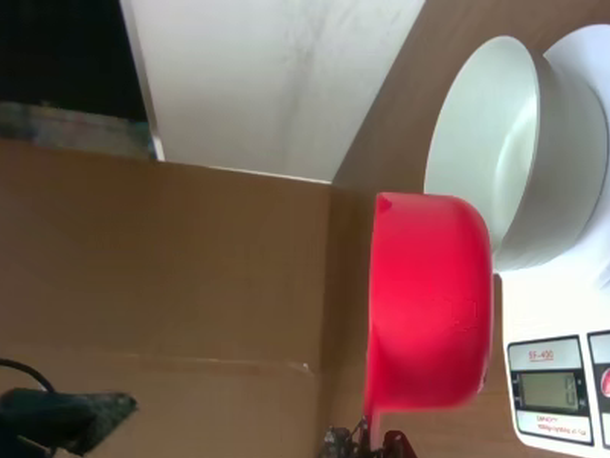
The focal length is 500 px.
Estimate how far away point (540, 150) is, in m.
0.197
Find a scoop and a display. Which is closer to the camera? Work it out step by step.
Scoop: pixel (429, 342), depth ≈ 10.5 cm
Display: pixel (548, 388), depth ≈ 27.9 cm
Comparison: 10.5 < 27.9
Closer to the camera: scoop
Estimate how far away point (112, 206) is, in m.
0.986
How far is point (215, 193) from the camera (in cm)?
104.7
